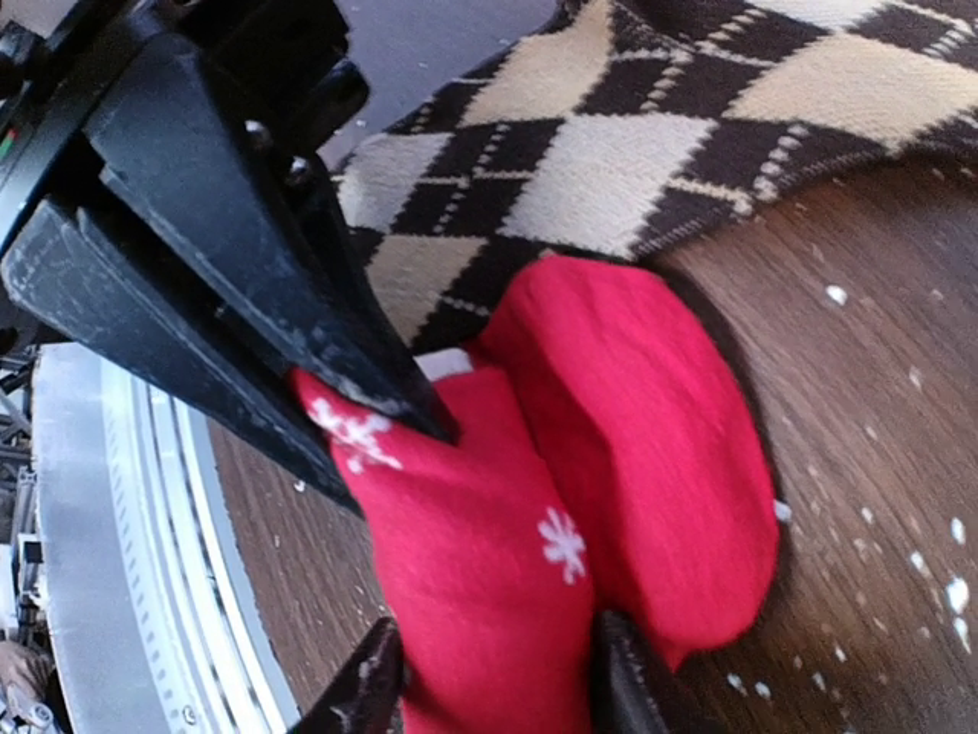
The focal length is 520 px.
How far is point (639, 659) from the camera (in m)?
0.072
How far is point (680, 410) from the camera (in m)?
0.084
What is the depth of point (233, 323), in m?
0.077
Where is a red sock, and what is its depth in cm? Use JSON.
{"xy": [480, 557], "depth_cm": 7.3}
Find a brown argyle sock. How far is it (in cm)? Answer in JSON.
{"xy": [636, 126], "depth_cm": 10.3}
